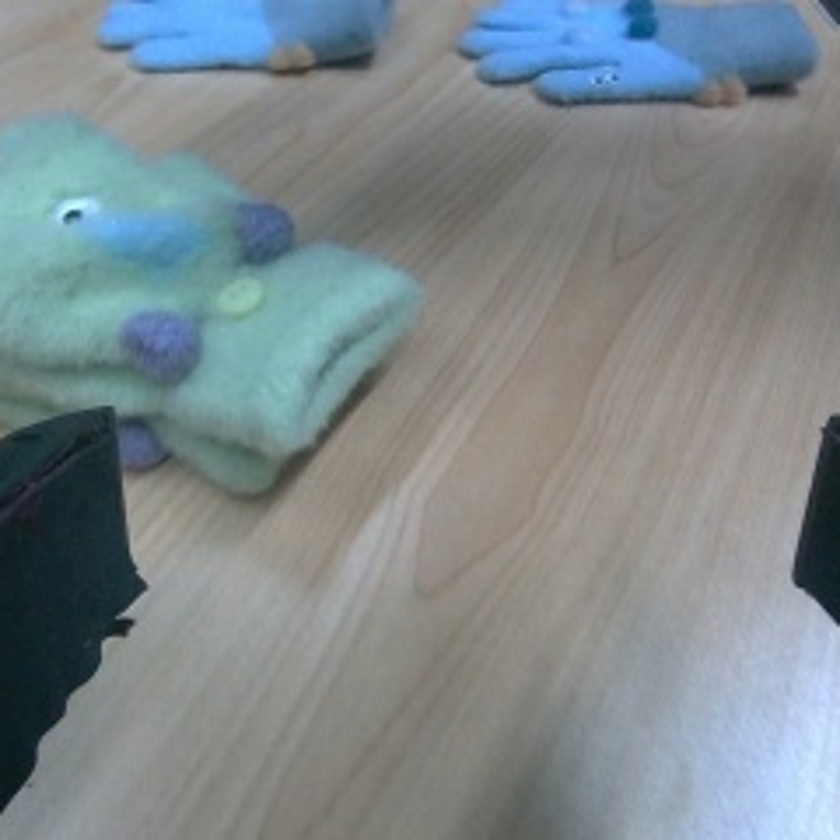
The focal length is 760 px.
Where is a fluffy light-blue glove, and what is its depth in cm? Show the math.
Location: (722, 50)
Edge pixels: (463, 52), (817, 52)
Apparent size = 817 − 463 = 354 px
Actual size ≈ 13.9 cm
Distance = focal length × actual size / apparent size = 760 × 13.9 / 354 = 29.8 cm
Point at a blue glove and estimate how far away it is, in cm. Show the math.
Location: (281, 36)
Edge pixels: (99, 36), (379, 36)
Apparent size = 379 − 99 = 280 px
Actual size ≈ 12.5 cm
Distance = focal length × actual size / apparent size = 760 × 12.5 / 280 = 33.9 cm
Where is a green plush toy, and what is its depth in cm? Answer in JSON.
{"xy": [99, 281], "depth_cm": 16.6}
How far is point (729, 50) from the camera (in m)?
0.30
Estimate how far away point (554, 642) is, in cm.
15.6
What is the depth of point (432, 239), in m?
0.24
